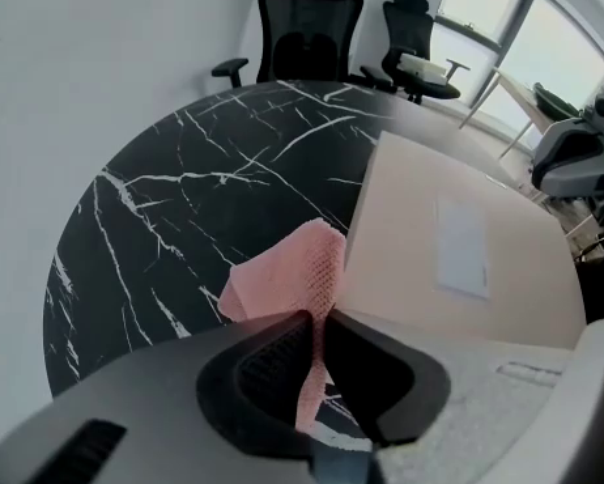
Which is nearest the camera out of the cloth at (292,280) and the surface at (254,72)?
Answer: cloth at (292,280)
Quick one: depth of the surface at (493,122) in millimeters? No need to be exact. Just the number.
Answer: 1532
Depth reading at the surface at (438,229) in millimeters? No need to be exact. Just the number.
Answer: 142
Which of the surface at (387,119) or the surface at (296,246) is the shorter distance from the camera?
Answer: surface at (296,246)
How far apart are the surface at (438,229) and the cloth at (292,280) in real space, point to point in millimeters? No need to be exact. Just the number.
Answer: 125
